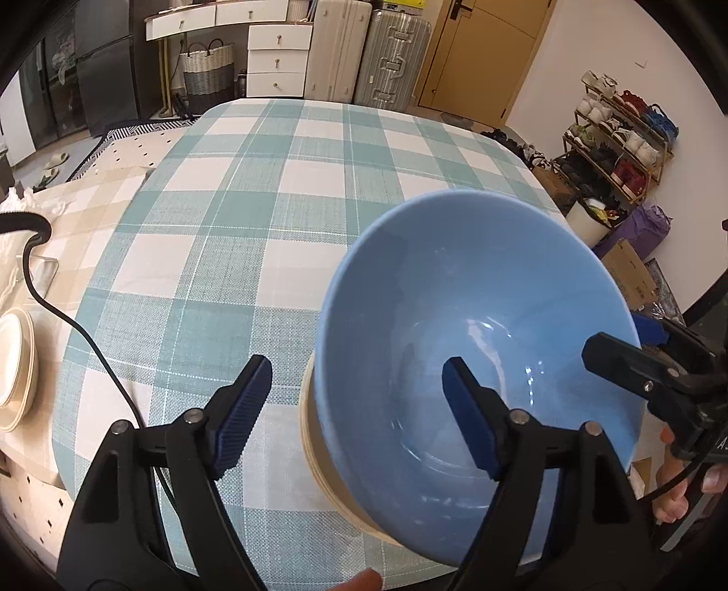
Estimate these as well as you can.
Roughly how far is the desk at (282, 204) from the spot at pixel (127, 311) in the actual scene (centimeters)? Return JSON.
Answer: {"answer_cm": 23.8}
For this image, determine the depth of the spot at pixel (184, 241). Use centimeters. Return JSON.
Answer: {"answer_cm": 29.1}
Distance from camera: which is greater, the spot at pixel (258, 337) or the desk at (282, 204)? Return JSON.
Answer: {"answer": "desk at (282, 204)"}
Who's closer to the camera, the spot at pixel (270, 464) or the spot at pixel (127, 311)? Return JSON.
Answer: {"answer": "spot at pixel (270, 464)"}
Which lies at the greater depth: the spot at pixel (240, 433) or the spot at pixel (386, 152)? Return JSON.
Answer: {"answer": "spot at pixel (386, 152)"}
